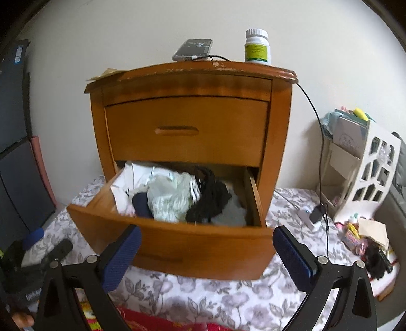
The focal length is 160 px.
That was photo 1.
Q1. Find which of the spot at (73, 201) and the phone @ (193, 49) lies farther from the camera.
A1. The spot at (73, 201)

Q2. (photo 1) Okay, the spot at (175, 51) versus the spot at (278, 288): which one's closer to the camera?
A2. The spot at (278, 288)

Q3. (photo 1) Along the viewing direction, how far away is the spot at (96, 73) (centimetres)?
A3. 62.3 cm

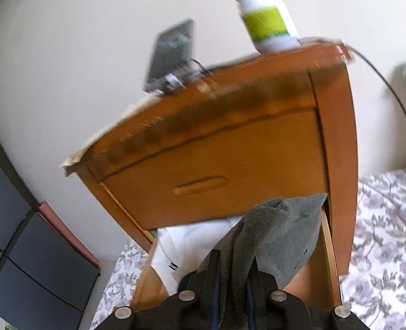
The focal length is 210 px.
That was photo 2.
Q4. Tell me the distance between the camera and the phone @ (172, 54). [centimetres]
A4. 27.7 cm

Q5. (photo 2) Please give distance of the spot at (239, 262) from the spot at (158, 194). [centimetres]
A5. 27.9 cm

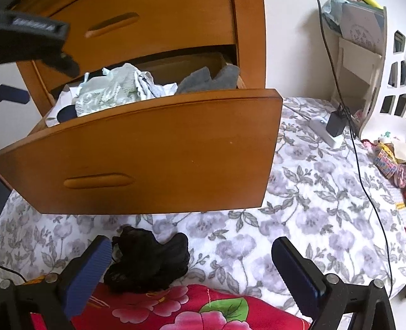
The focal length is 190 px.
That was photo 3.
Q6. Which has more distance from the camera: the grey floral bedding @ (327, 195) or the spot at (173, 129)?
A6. The grey floral bedding @ (327, 195)

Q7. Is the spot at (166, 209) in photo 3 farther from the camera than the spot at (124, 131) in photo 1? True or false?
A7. False

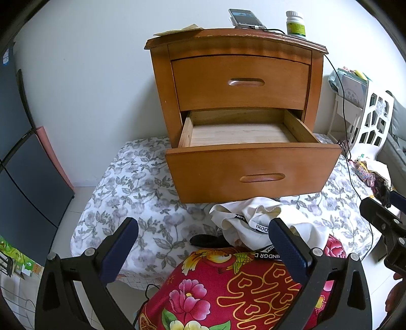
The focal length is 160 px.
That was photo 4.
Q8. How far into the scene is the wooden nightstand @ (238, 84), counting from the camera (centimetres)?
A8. 35.2 cm

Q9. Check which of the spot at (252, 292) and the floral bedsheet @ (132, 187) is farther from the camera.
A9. The floral bedsheet @ (132, 187)

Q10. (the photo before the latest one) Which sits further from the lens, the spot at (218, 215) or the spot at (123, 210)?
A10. The spot at (218, 215)

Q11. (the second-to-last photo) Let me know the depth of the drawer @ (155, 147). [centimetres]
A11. 16.1 cm

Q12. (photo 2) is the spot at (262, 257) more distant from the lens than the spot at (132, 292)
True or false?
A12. False

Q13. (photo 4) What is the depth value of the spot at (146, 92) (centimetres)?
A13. 70.9 cm

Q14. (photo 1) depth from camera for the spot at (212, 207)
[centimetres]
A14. 23.6 cm

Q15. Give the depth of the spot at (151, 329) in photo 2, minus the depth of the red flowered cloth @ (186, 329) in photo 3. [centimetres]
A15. -6.2 cm

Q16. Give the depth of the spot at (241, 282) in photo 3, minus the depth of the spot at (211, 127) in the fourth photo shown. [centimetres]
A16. -25.4 cm

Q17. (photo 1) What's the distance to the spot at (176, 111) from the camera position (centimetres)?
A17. 31.7 cm

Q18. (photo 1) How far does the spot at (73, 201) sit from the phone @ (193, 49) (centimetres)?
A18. 86.1 cm

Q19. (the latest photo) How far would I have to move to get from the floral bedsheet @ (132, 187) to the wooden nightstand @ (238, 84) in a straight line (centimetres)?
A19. 54.0 cm

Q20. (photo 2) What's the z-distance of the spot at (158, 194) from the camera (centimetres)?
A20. 35.8 cm

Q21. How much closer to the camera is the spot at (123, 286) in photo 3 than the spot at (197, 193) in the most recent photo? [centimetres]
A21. 13.3 cm

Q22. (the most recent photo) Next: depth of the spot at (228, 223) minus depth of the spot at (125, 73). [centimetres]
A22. -36.8 cm

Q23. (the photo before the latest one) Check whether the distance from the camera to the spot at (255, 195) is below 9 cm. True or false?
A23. False

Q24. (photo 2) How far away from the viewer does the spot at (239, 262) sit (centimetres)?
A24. 9.6 cm

